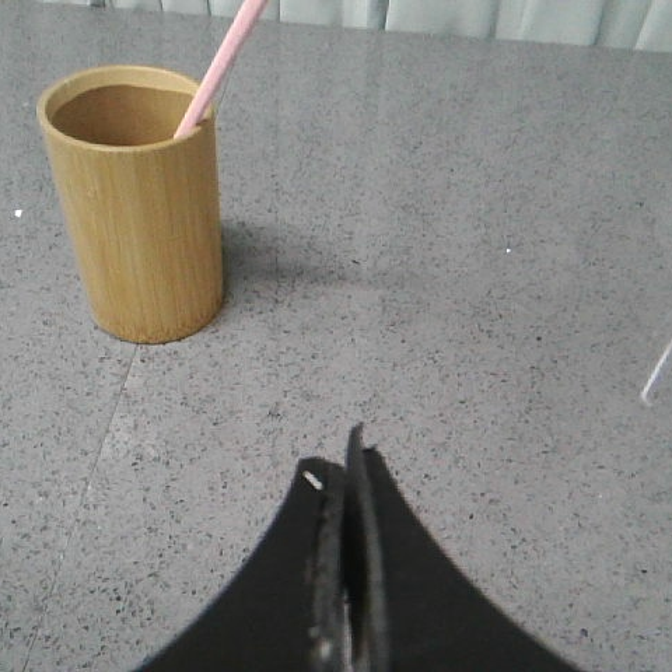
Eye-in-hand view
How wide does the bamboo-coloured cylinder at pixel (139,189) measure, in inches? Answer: Close to 3.0 in.
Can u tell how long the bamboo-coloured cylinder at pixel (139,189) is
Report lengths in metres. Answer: It's 0.149 m long.
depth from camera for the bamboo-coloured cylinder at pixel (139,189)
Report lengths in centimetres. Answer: The camera is 32.1 cm from the bamboo-coloured cylinder at pixel (139,189).
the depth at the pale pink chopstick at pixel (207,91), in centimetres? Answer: 31.2 cm.
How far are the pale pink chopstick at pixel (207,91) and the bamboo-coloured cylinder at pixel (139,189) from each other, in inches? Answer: 2.2 in or so.
